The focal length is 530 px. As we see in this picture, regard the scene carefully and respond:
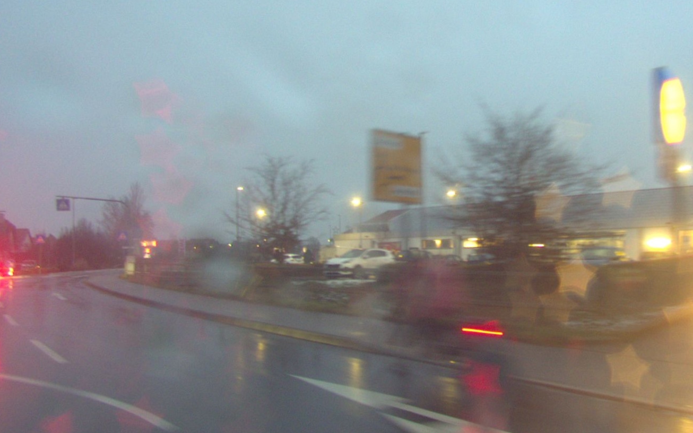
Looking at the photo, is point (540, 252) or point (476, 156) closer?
point (540, 252)

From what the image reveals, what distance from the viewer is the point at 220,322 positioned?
13.3 meters

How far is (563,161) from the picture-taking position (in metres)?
15.2

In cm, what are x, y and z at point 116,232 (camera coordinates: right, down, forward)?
(-1763, 123, 4306)

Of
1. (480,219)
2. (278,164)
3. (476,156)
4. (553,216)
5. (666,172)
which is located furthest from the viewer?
(278,164)

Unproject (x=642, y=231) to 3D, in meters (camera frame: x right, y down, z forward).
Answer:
(24.78, 1.16, 42.07)

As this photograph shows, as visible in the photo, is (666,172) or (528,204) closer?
(666,172)

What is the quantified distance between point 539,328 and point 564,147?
295 inches

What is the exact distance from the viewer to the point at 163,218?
4391cm

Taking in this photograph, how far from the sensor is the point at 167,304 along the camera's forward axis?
1780 cm

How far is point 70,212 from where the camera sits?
41772 mm

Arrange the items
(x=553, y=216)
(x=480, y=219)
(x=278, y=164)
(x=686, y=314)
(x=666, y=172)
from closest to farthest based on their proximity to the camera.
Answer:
1. (x=686, y=314)
2. (x=666, y=172)
3. (x=553, y=216)
4. (x=480, y=219)
5. (x=278, y=164)

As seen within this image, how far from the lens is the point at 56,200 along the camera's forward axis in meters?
41.5

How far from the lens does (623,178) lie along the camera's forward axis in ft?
54.5

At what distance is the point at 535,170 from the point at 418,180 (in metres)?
5.54

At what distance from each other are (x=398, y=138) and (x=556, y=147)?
6.83 m

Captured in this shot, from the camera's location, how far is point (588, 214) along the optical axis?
14990 millimetres

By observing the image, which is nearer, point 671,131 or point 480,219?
point 671,131

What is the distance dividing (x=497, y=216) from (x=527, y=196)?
162cm

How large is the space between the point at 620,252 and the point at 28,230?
5019 cm

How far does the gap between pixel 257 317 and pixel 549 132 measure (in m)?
10.1

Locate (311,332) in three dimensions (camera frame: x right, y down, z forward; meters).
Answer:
(-0.67, 2.20, 10.32)

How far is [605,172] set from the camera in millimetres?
17255
